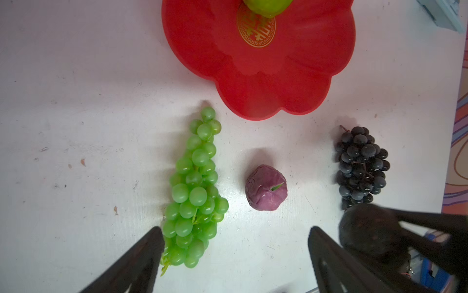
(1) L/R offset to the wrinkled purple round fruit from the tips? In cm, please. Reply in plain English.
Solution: It's 4.0 centimeters right.
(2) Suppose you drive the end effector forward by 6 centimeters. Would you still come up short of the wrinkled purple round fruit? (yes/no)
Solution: Yes.
